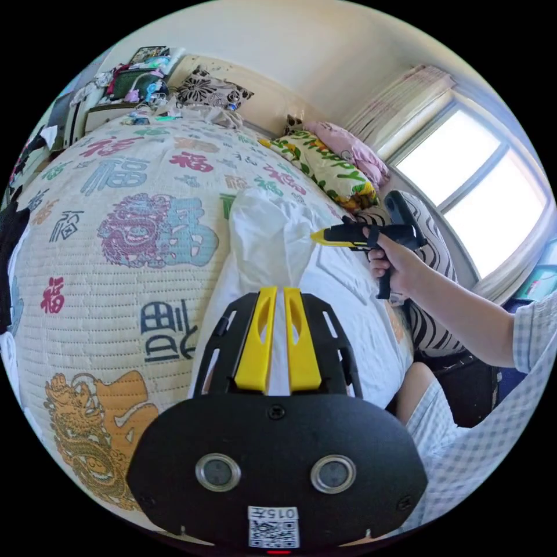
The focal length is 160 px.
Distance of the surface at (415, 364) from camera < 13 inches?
No.
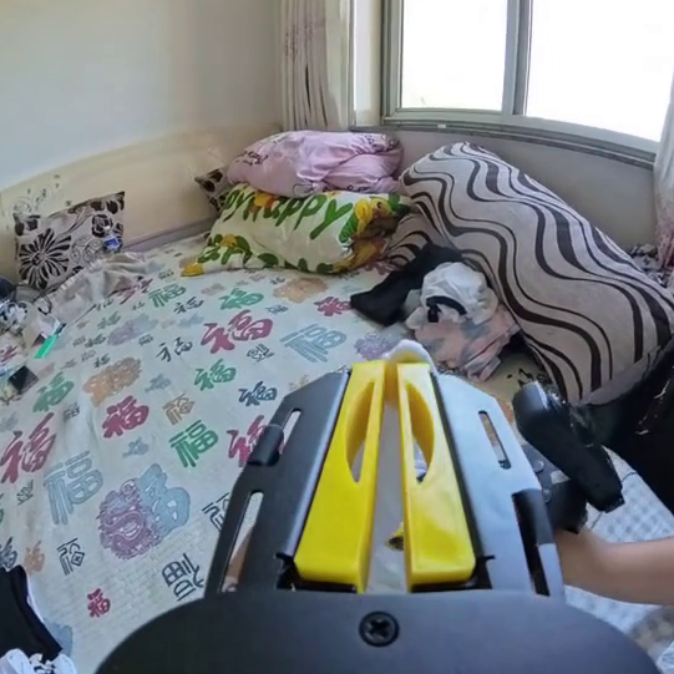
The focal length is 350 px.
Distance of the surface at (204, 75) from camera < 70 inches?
No.
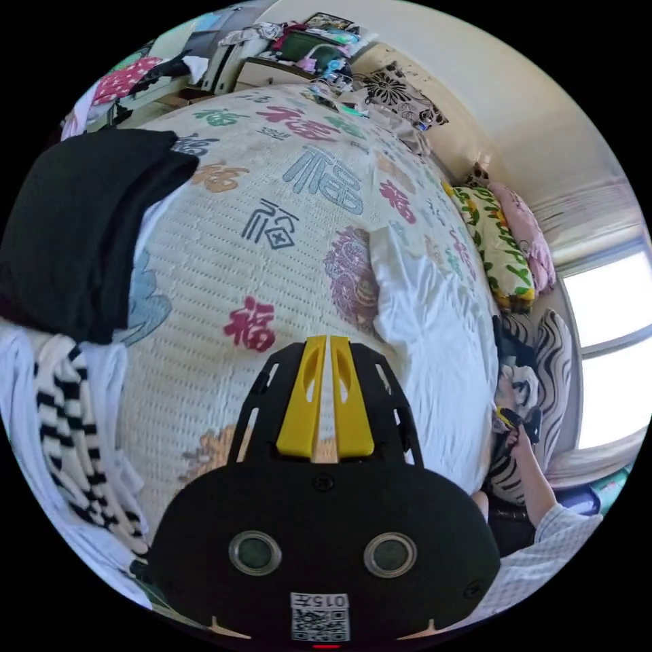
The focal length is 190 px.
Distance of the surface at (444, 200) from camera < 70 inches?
Yes.
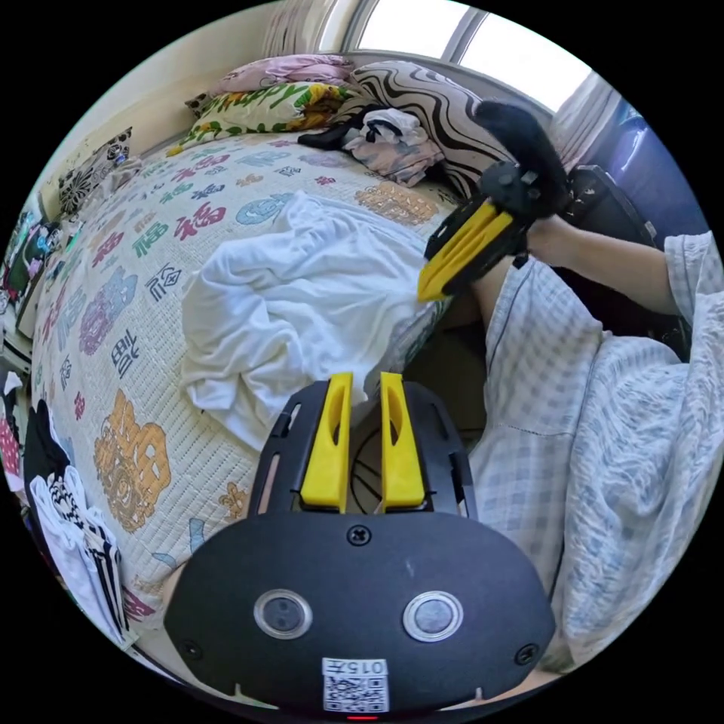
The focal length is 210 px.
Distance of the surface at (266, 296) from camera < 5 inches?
No.
